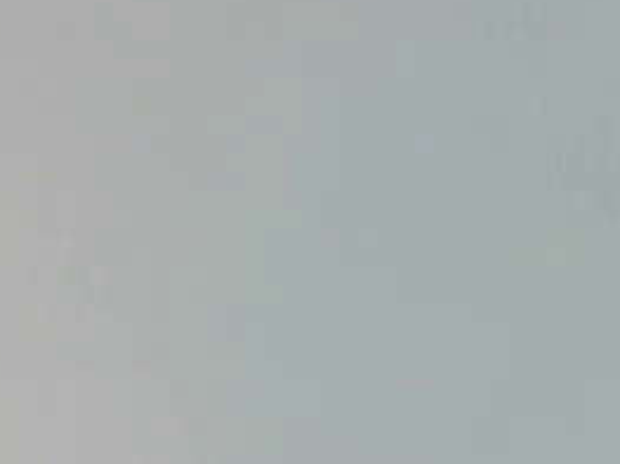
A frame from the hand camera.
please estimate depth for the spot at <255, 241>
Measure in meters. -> Depth: 0.70 m.
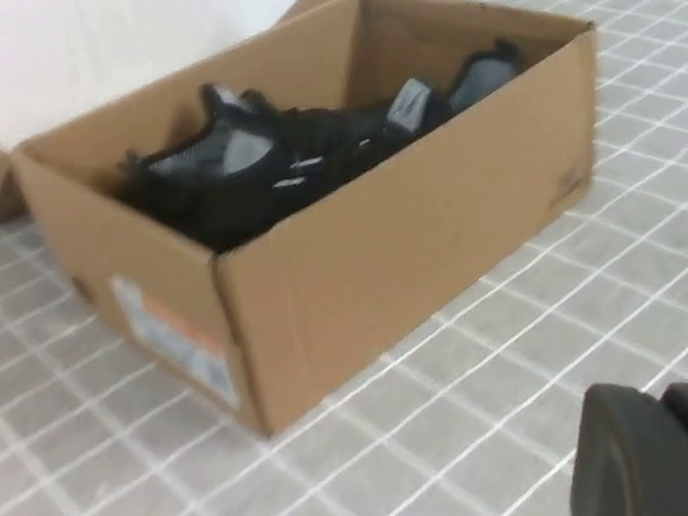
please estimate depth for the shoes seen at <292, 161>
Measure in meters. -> Depth: 0.59 m.
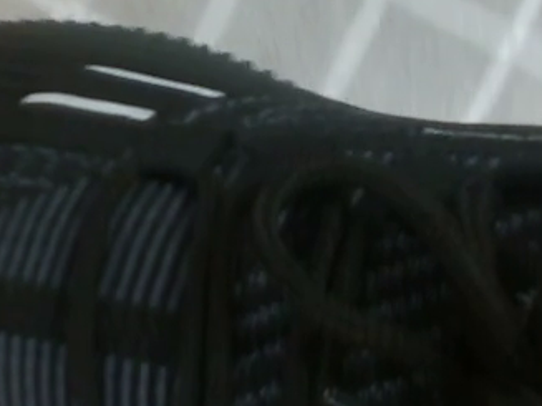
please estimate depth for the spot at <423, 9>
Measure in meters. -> Depth: 0.29 m.
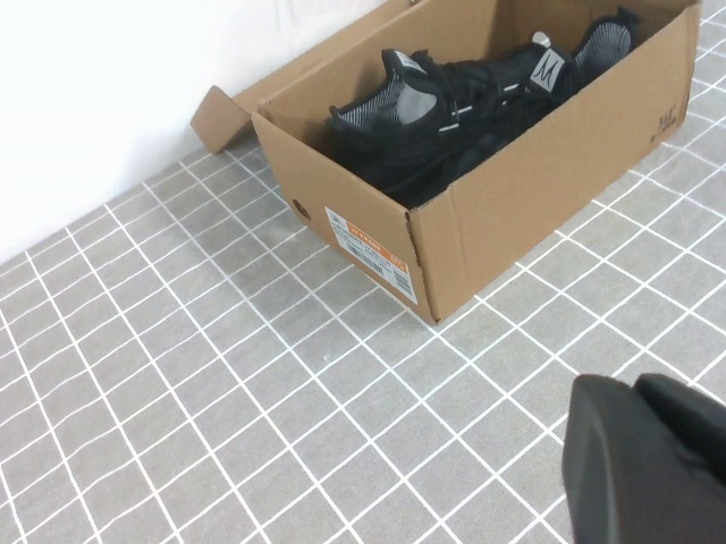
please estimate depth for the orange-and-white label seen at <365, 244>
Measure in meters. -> Depth: 0.56 m.
